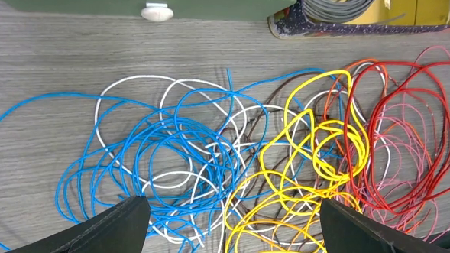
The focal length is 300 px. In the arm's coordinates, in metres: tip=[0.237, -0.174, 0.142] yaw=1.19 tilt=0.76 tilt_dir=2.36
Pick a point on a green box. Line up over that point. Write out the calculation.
Green box: pixel (227, 0)
Spot straight below the gripper: (186, 162)
Offset right in the picture ≈ 0.020 m
Offset up in the picture ≈ 0.117 m
Picture right, in the arm's axes = (cos(yaw), sin(yaw)) = (cos(1.19), sin(1.19)) = (0.372, 0.928)
Picture up, in the arm's axes = (-sin(yaw), cos(yaw)) = (-0.928, 0.372)
Move = offset right × picture right + offset up × picture up = 0.020 × (0.372, 0.928) + 0.117 × (-0.928, 0.372) = (-0.101, 0.062) m
New position = tip + move = (0.237, -0.174) + (-0.101, 0.062) = (0.136, -0.112) m
Length of the move = √((-0.101)² + 0.062²) = 0.119 m
Lined up already (within 0.02 m)? 0.119 ≥ 0.02, so no
